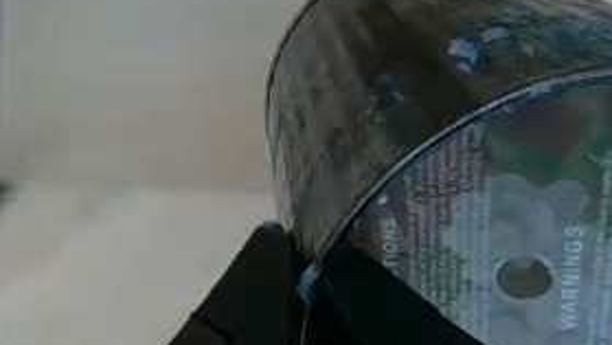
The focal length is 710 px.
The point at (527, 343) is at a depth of 5.1 inches.
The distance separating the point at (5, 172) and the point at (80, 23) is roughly 2.0 inches.
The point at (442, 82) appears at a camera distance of 3.7 inches.
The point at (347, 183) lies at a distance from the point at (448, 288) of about 1.8 inches.
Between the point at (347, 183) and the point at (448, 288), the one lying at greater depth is the point at (448, 288).
